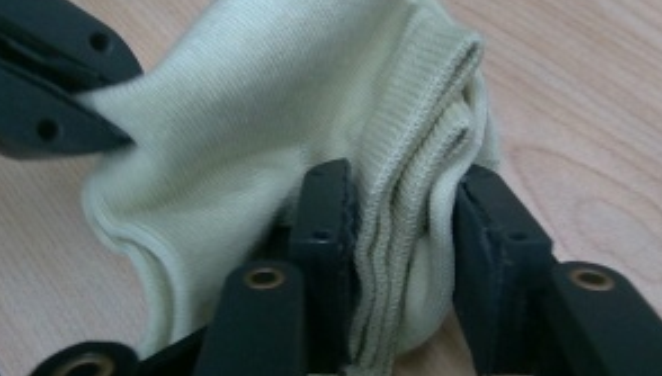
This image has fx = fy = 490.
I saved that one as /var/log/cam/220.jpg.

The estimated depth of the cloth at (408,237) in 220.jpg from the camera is 8.3 centimeters.
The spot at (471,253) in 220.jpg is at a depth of 7.5 centimeters.
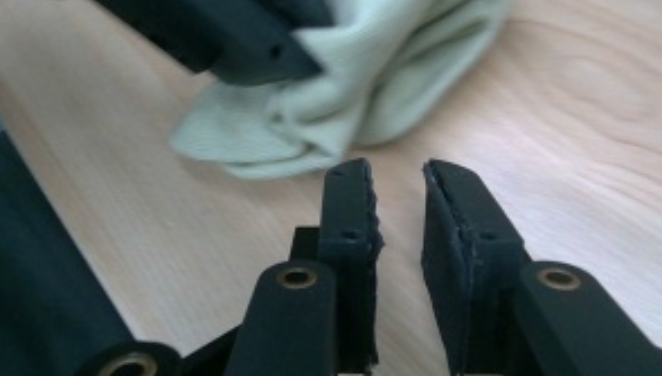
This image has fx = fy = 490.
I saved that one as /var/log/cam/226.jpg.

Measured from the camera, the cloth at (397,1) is 9.9 centimeters away.
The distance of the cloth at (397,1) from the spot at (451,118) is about 3.9 centimeters.
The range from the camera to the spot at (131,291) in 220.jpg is 12.8 centimeters.
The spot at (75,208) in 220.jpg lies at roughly 13.7 centimeters from the camera.
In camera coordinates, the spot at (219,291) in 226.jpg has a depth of 13.2 centimeters.
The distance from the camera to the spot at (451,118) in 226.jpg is 12.7 centimeters.
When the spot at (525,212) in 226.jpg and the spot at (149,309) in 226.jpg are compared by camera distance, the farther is the spot at (149,309) in 226.jpg.
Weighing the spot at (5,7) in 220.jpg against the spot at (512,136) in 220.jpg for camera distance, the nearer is the spot at (5,7) in 220.jpg.
